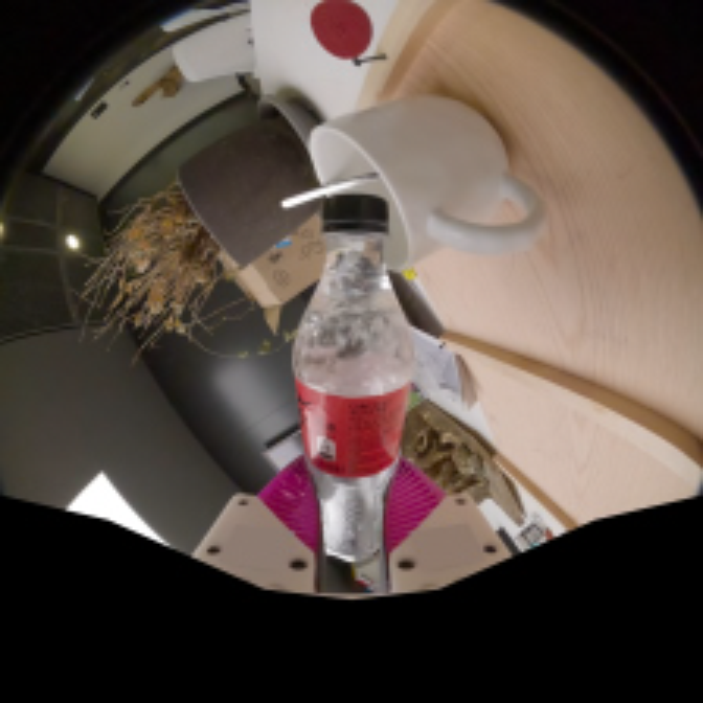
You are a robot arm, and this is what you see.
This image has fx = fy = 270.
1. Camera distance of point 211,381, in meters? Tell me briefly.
The camera is 2.37 metres from point 211,381.
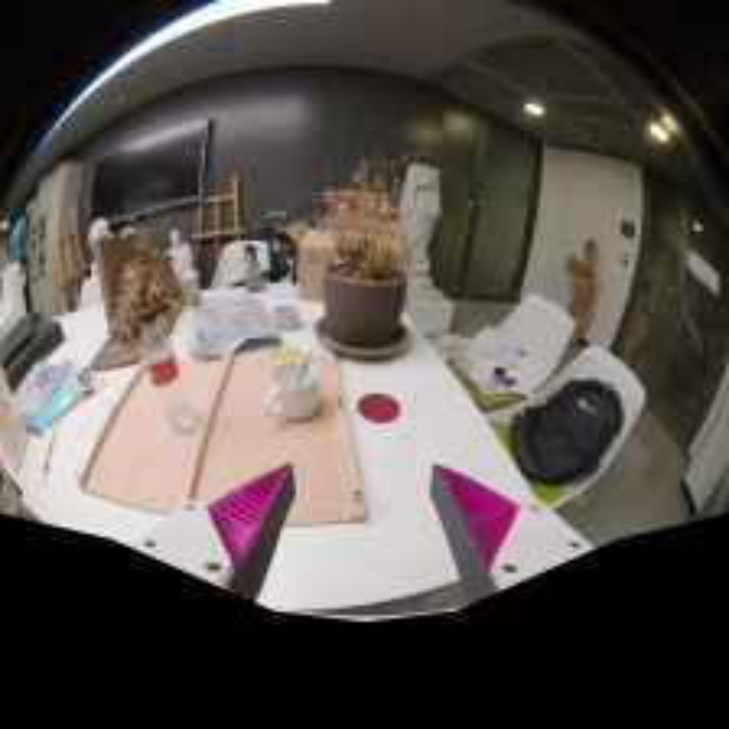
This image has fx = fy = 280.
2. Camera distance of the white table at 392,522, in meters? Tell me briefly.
The camera is 0.37 metres from the white table at 392,522.
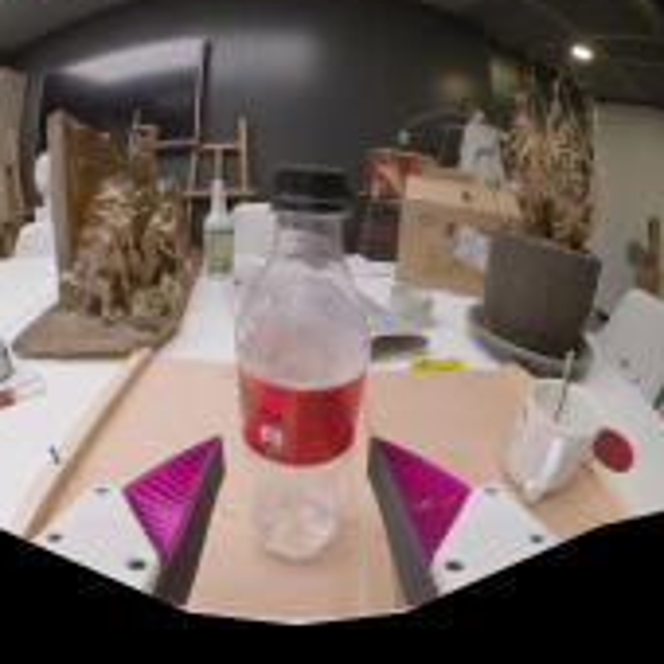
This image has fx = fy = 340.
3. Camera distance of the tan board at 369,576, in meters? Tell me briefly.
The camera is 0.19 metres from the tan board at 369,576.
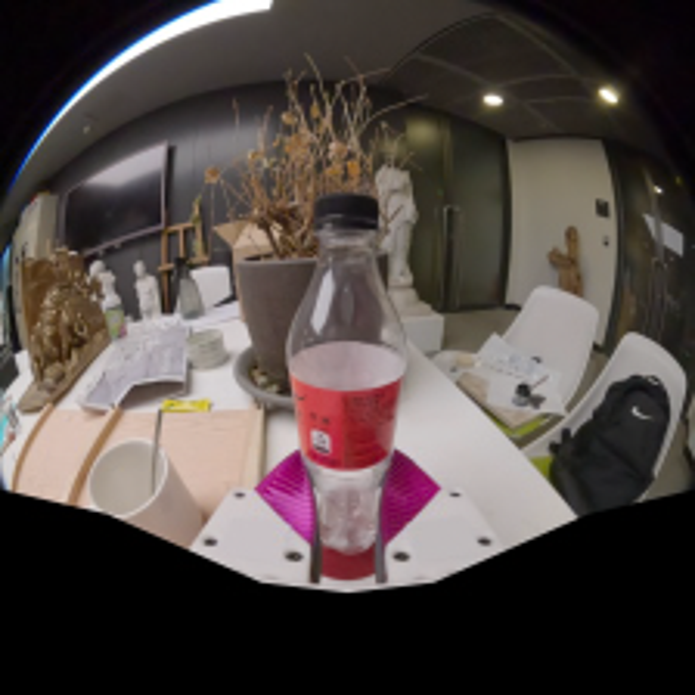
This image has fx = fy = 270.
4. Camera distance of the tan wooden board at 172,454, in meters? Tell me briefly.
The camera is 0.26 metres from the tan wooden board at 172,454.
